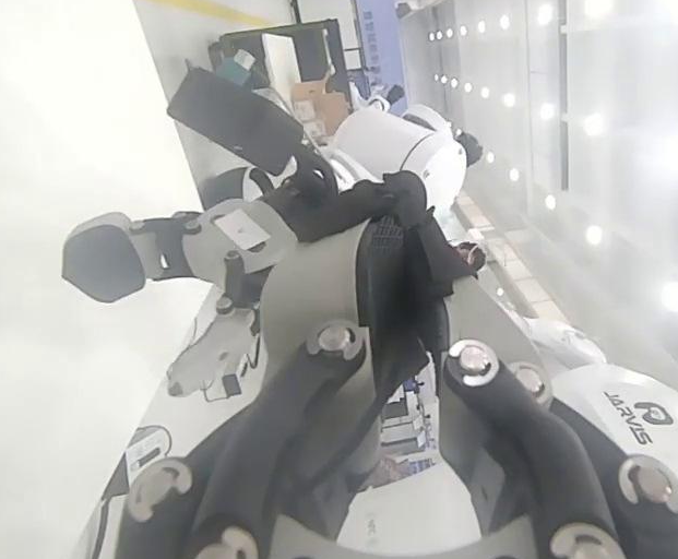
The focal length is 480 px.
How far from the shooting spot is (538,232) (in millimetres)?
6858

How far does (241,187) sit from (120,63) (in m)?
1.94

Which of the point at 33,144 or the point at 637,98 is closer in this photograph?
the point at 33,144

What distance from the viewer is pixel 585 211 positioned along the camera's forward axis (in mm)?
6163

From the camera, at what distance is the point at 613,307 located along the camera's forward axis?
5.96 m

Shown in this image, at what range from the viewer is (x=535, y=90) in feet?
20.76

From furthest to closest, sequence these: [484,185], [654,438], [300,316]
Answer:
1. [484,185]
2. [654,438]
3. [300,316]

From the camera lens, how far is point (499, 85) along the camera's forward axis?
6.58 metres

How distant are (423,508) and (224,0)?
404.1cm

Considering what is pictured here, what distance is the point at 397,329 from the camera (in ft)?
0.41

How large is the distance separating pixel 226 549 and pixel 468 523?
1.469 feet

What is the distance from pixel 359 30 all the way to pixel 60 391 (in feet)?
21.00

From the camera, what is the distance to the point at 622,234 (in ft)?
18.42

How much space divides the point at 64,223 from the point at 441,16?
711.0cm

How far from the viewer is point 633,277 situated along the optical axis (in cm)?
563.0

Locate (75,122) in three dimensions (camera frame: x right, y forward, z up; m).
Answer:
(-0.289, 0.595, 0.183)

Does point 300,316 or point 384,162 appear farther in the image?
point 384,162

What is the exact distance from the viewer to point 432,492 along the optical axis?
1.687 ft

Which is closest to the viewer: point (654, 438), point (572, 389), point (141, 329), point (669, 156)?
point (654, 438)

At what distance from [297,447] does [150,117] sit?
801 millimetres

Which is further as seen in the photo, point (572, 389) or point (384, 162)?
point (572, 389)

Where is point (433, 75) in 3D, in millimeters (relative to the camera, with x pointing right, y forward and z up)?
(1418, 6672, 2985)

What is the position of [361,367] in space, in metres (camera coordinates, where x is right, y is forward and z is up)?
(0.006, 0.097, -0.016)
